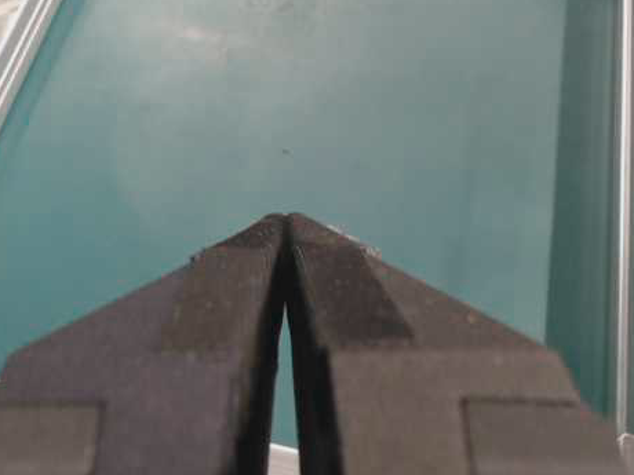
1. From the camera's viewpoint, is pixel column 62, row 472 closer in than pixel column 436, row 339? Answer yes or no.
yes
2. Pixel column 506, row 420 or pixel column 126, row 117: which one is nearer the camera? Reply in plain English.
Between pixel column 126, row 117 and pixel column 506, row 420, the nearer to the camera turns out to be pixel column 506, row 420.
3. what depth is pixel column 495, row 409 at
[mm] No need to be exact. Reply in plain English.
Relative to the camera, pixel column 495, row 409 sits at a depth of 74 mm.
